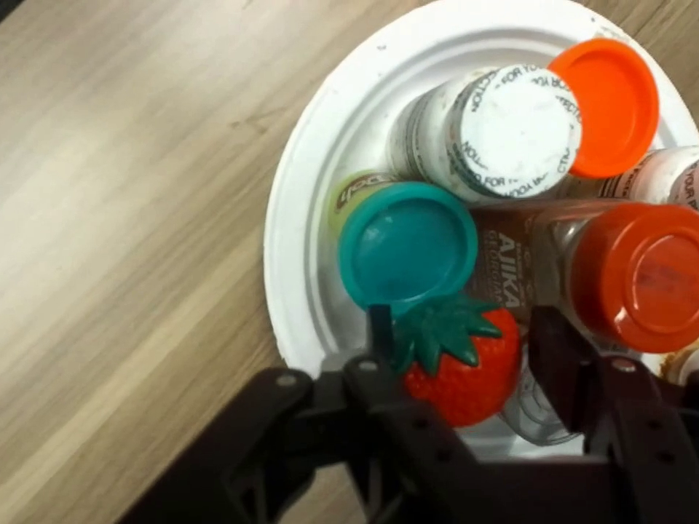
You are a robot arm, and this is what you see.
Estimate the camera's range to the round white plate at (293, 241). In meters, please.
0.214 meters.
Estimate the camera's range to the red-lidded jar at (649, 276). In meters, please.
0.148 meters.
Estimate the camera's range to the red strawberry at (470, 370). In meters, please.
0.152 meters.
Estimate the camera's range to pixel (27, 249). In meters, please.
0.214 meters.
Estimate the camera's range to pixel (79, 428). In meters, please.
0.225 meters.
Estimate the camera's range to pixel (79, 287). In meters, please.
0.219 meters.
